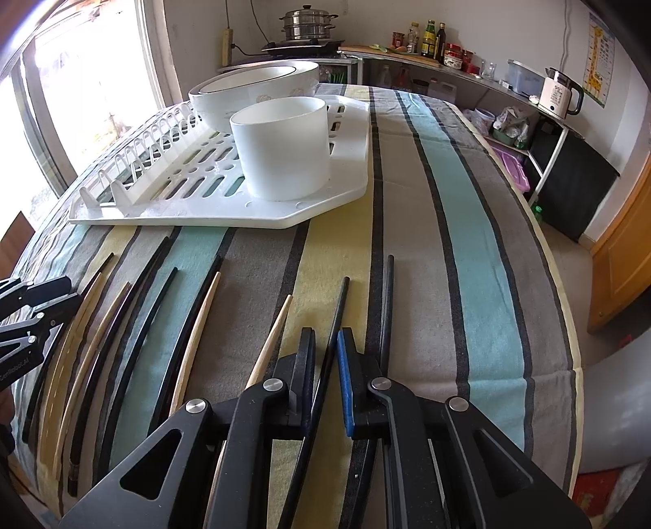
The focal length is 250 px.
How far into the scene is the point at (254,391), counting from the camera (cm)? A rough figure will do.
7 centimetres.
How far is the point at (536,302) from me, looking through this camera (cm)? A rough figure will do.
13 centimetres.
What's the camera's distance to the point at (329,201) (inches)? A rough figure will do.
6 inches.
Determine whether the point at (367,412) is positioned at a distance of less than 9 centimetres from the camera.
Yes.
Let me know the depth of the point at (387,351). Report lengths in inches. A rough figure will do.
5 inches.
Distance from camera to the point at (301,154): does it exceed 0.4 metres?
No.
